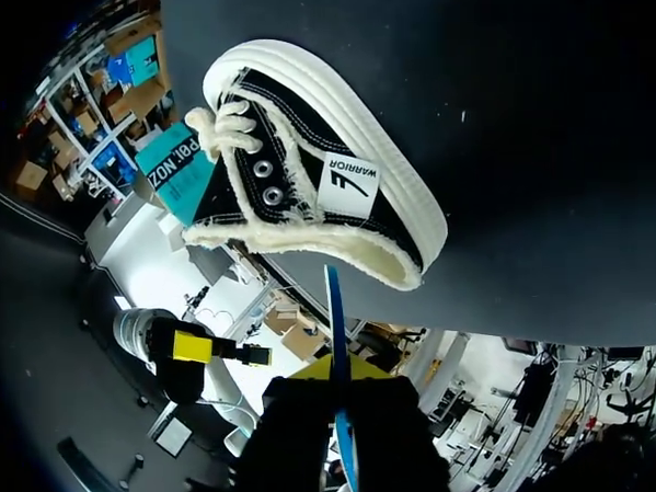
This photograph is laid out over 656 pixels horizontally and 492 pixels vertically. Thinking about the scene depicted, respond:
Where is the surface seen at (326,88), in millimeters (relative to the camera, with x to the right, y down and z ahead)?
(-2, -102, 123)

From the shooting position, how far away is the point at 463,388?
240.2cm

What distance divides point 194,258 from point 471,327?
11.294 feet

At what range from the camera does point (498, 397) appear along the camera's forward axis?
191.2 centimetres

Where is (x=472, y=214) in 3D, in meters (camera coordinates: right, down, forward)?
(0.099, -0.024, 0.136)

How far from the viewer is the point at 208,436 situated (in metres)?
1.188

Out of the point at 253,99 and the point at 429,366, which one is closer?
the point at 253,99

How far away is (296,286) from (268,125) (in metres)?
1.347

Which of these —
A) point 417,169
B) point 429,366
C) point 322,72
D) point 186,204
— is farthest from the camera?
point 429,366

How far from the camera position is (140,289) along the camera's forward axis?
2.768m

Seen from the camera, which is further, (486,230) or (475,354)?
(475,354)

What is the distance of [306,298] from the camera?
142.4cm

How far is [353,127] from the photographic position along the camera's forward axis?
0.426 feet

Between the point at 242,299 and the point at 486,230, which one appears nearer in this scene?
the point at 486,230

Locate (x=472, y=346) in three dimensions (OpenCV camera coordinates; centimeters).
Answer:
(135.4, 91.7, 169.4)

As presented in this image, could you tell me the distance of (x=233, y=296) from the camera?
307.2 centimetres

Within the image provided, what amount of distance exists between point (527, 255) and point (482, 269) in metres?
0.047

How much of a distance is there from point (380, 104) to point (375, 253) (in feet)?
0.379

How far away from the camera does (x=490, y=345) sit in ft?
4.839

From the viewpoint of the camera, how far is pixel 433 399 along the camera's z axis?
119.6 cm

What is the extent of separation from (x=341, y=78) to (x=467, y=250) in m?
0.160

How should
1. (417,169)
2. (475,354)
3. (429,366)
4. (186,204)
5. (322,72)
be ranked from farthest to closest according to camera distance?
(475,354)
(429,366)
(186,204)
(417,169)
(322,72)
